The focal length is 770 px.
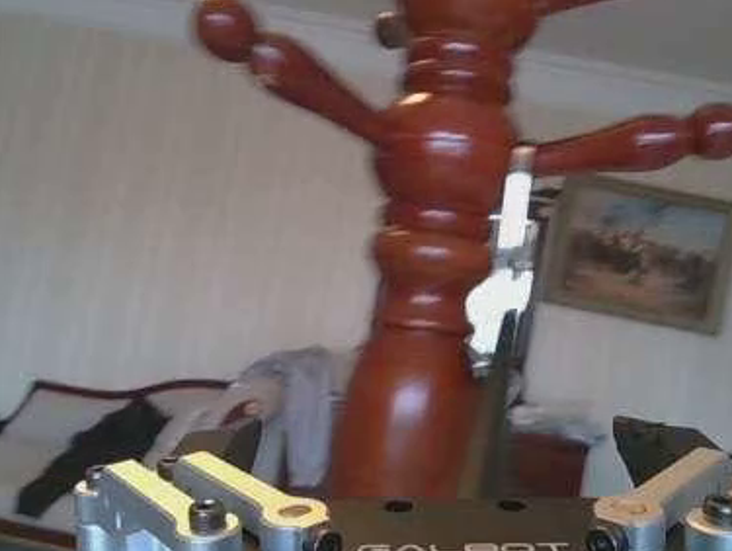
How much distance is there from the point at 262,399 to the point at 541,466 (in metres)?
1.091

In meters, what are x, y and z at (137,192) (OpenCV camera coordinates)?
(-1.048, -0.384, 3.575)

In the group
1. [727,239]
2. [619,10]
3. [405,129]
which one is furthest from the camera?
[727,239]

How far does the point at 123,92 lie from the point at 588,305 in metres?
2.350

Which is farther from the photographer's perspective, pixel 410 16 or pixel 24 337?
pixel 24 337

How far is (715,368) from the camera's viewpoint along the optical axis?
11.123 feet

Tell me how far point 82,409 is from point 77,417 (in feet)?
0.132

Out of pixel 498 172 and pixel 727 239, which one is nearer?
pixel 498 172

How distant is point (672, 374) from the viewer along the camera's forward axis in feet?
11.153

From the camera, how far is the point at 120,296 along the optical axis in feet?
11.663

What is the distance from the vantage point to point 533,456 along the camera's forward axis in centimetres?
293.9

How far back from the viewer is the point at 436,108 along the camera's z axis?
1.332 feet

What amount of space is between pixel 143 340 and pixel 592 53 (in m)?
2.385

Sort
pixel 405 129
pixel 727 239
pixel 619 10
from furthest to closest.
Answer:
pixel 727 239 > pixel 619 10 > pixel 405 129

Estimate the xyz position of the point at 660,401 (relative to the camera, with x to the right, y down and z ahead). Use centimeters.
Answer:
(131.9, 56.3, 339.7)

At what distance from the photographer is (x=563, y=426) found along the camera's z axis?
2.968m

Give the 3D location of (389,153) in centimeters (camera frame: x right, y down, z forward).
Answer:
(1.3, -6.5, 40.9)

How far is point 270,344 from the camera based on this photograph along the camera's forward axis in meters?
3.497

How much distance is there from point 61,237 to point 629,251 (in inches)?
102.18

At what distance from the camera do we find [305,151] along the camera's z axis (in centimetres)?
353.4

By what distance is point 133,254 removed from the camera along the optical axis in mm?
3562

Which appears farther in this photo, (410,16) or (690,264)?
(690,264)

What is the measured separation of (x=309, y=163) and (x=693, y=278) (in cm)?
182.0
